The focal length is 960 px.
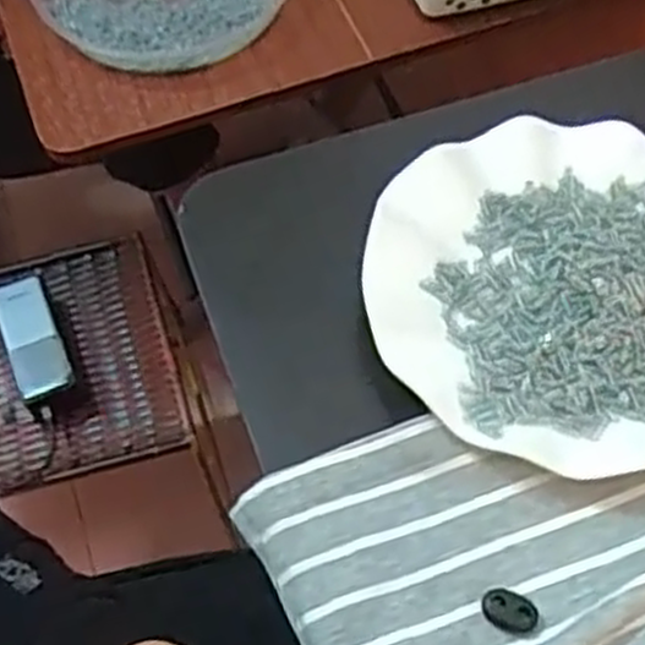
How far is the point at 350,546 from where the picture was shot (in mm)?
399

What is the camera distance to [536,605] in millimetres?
387

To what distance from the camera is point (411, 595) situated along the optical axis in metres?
0.39

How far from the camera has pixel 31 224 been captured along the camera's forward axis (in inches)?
61.71

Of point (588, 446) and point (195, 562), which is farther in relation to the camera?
point (195, 562)

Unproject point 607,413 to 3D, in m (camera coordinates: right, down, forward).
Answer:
(0.120, 0.038, 0.411)

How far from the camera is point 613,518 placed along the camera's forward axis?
0.40 metres

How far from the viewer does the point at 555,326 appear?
43.1cm

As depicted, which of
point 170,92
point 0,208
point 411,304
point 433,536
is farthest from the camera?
point 0,208

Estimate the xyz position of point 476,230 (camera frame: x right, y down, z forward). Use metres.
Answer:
(0.074, -0.044, 0.469)

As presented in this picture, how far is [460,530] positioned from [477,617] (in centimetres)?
3.6

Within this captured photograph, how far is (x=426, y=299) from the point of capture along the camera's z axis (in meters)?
0.45

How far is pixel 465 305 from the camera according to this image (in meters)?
0.45

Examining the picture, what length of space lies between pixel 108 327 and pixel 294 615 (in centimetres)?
61.1

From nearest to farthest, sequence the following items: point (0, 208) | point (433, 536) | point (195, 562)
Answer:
point (433, 536) → point (195, 562) → point (0, 208)

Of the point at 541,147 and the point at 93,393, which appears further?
the point at 93,393

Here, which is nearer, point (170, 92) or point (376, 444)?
point (376, 444)

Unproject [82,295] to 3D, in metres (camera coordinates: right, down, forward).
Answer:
(-0.245, -0.027, 0.977)

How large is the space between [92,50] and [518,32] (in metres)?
0.38

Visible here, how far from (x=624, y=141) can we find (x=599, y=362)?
0.12 meters

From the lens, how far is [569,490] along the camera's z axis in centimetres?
40.9

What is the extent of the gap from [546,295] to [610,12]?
531 millimetres

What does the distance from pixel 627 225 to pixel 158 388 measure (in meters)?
0.55
